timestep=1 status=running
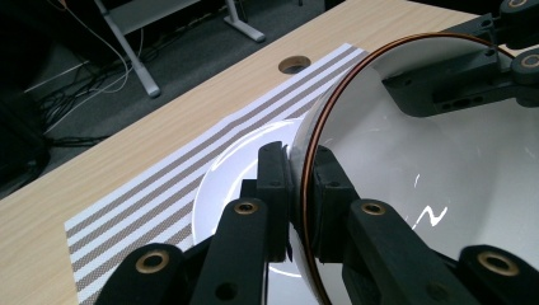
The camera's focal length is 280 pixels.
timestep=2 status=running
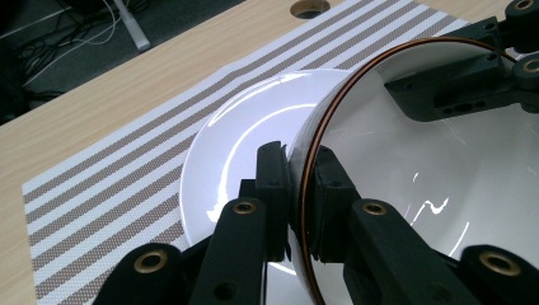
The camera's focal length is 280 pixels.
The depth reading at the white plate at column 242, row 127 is 234 mm.
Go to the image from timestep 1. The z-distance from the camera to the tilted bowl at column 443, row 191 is 143 mm.
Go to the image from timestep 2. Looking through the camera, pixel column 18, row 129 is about 299 mm away.
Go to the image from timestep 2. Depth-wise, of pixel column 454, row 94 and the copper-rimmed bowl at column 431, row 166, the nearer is pixel column 454, row 94.
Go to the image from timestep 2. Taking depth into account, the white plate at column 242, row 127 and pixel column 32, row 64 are 1945 mm apart.
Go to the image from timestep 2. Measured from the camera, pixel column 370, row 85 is 108 mm away.
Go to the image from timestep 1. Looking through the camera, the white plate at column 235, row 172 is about 289 mm away.
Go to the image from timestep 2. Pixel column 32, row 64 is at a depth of 1564 mm.
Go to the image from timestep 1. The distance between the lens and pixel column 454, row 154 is 142 mm.
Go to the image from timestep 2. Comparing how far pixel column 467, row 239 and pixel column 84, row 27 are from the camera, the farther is pixel column 84, row 27.
